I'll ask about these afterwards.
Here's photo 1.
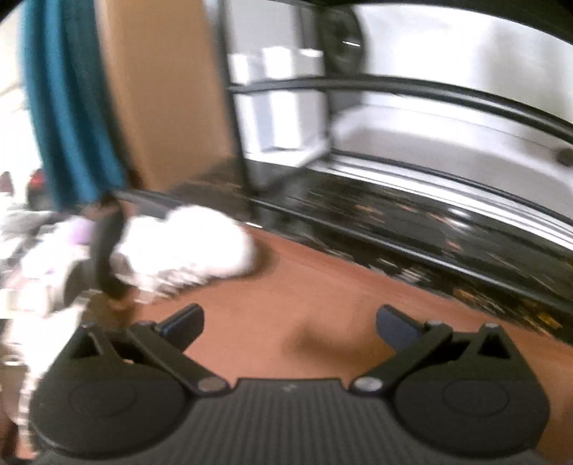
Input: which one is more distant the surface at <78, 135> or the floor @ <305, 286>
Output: The surface at <78, 135>
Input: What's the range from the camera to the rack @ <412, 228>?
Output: Approx. 0.439 meters
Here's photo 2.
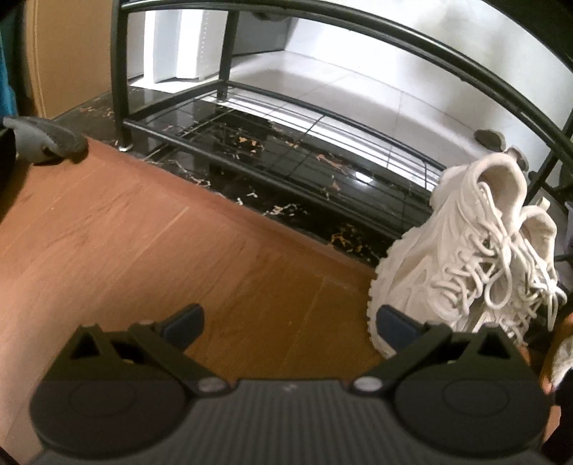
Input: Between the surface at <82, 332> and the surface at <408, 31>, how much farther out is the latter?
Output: Approx. 0.080 meters
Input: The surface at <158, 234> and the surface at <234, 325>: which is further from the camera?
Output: The surface at <158, 234>
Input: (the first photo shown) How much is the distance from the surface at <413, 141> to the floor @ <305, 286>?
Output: Approx. 0.773 meters
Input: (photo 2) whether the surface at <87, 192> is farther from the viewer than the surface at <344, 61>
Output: Nope
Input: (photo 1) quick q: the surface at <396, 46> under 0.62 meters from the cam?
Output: Nope
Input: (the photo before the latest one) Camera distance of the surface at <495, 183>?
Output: Approx. 0.563 meters
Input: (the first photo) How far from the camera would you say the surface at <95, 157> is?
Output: Approx. 0.602 meters
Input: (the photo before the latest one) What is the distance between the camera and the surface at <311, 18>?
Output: Approx. 0.863 meters
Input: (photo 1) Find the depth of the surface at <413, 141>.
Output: Approx. 0.841 meters
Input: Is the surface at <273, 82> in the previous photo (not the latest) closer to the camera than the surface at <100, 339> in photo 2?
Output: Nope
